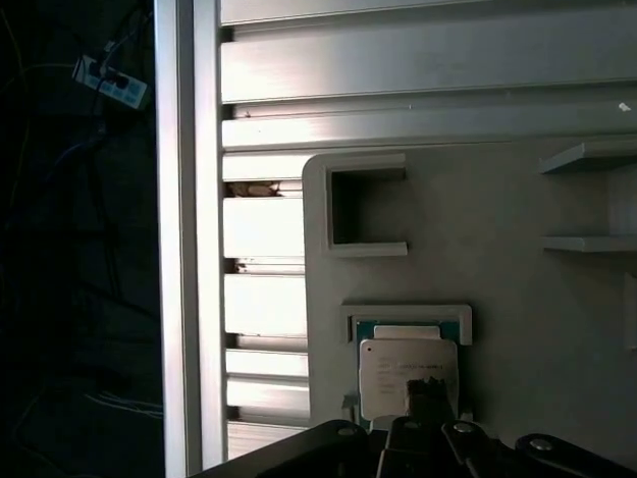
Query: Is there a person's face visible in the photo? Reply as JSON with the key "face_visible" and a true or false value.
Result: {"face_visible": false}
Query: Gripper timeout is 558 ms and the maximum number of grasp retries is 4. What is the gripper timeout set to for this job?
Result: The gripper timeout is set to 558 ms.
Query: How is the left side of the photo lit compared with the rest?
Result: The left side is very dark, while the rest is much brighter.
Query: Looking at this photo, what's the depth of point (142, 442)? In inches, please. Tell me briefly.
Result: The camera is 50.0 inches from point (142, 442).
Query: Is point (565, 17) or is point (43, 419) the farther one from the camera? Tell me briefly.
Result: Point (43, 419) lies farther out.
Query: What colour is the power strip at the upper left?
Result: The power strip is white.
